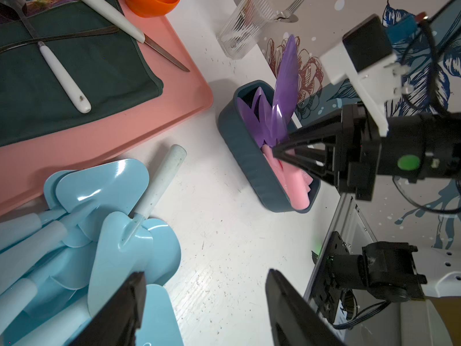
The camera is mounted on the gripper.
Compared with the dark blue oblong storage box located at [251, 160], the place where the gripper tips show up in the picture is lower.
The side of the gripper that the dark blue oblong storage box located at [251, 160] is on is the right.
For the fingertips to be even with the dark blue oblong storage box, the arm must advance 251 mm.
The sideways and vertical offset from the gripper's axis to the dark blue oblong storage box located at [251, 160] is 79 mm right and 55 mm down.
